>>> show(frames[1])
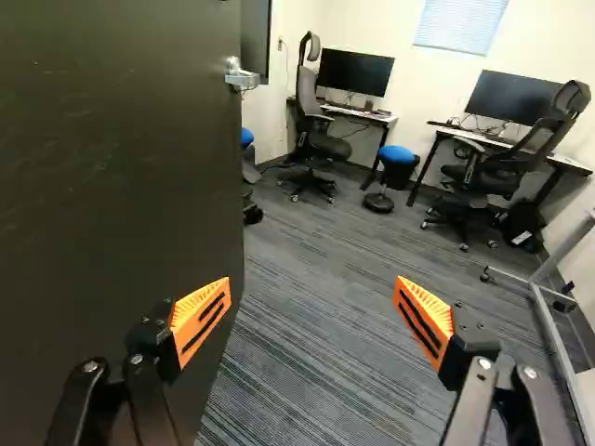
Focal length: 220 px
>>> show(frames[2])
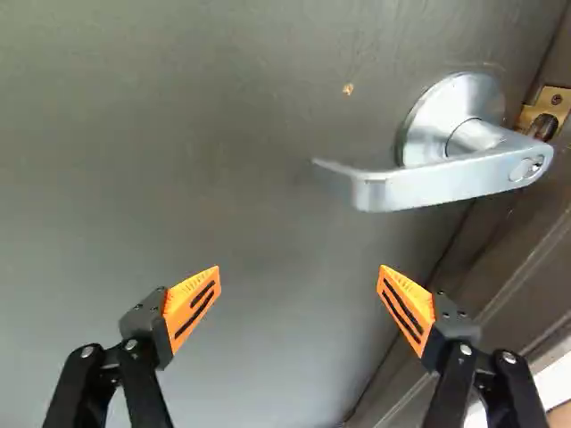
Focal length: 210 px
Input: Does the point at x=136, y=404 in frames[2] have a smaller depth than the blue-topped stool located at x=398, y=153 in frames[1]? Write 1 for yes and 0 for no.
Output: 1
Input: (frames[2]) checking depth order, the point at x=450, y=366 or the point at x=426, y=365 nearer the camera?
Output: point at x=450, y=366
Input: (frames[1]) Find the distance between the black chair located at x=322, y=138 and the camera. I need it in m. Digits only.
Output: 2.04
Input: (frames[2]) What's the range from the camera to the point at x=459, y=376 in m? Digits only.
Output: 0.09
